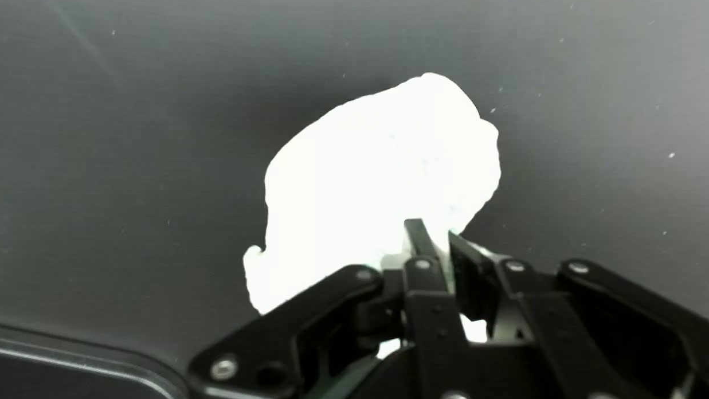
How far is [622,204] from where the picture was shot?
0.292 meters

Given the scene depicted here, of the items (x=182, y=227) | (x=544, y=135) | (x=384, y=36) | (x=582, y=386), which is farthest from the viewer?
(x=182, y=227)

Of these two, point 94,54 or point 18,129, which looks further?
point 18,129

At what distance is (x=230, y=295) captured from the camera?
345mm

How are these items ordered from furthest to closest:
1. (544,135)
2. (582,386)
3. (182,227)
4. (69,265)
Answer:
(69,265) → (182,227) → (544,135) → (582,386)

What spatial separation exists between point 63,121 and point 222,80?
11.6 cm

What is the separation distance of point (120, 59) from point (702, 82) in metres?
0.356

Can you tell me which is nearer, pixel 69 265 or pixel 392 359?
pixel 392 359

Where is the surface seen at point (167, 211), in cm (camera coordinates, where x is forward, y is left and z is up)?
(31.2, 13.9, -0.9)

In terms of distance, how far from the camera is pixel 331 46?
0.254 m

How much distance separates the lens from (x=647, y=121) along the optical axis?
0.870ft

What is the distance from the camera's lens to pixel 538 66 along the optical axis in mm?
254

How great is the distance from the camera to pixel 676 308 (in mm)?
107

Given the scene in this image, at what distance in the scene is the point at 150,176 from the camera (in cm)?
30.0

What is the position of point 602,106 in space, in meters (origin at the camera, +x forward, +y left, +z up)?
(0.262, -0.154, 0.058)

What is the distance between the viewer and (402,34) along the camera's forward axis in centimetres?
24.9

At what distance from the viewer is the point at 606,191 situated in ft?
0.944

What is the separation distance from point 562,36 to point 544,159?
0.076 m

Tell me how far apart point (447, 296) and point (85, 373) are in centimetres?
40.0

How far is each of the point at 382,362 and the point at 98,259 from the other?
32.3 centimetres

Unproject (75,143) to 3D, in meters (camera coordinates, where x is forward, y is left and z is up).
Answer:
(0.291, 0.193, 0.039)

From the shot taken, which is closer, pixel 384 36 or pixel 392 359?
pixel 392 359

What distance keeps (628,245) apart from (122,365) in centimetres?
42.9
